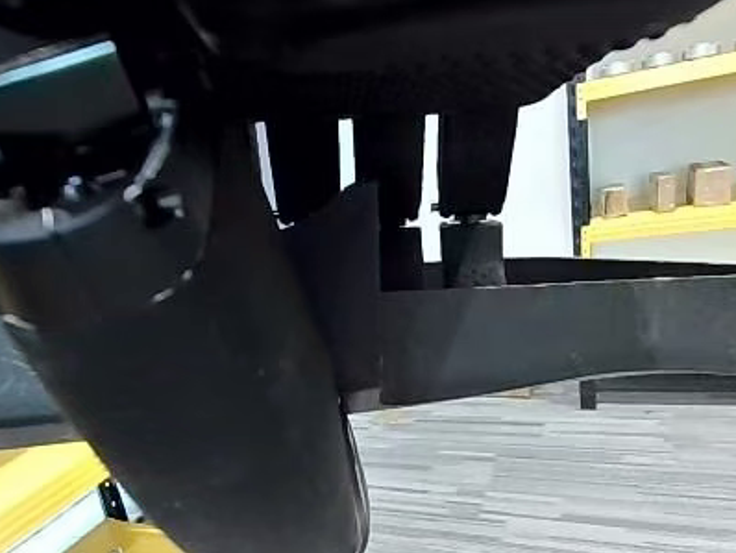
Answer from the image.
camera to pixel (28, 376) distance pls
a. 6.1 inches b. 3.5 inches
b
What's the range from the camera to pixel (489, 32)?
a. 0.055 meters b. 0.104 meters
a
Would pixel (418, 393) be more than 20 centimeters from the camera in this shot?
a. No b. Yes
a
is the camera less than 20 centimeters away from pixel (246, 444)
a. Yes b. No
a
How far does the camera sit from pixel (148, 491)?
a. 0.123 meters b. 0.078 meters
b
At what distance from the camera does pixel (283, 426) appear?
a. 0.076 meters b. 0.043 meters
a
